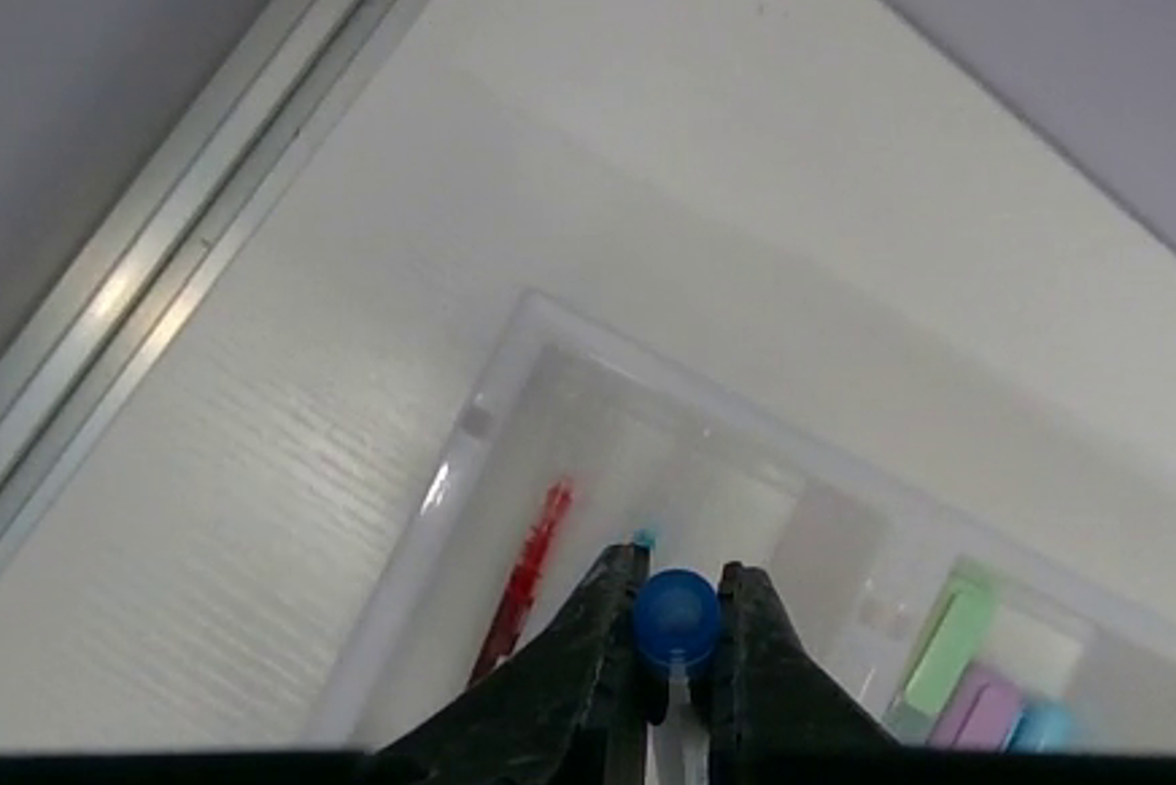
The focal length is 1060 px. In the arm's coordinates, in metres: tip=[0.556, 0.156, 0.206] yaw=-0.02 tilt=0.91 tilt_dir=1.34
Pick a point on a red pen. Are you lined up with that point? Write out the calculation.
Red pen: pixel (530, 567)
Spot straight below the gripper: (559, 516)
Gap right in the image ≈ -0.009 m
Gap up in the image ≈ -0.015 m
Image right, in the arm's axes = (cos(yaw), sin(yaw)) = (cos(-0.02), sin(-0.02)) = (1.000, -0.020)
Image up, in the arm's axes = (-sin(yaw), cos(yaw)) = (0.020, 1.000)
Move = gap right · image right + gap up · image up = -0.009 · (1.000, -0.020) + (-0.015) · (0.020, 1.000) = (-0.009, -0.015) m
Target = tip + move = (0.556, 0.156) + (-0.009, -0.015) = (0.547, 0.141) m
Length of the move = √((-0.009)² + (-0.015)²) = 0.017 m
Lined up (within 0.02 m)? 0.017 < 0.02, so yes
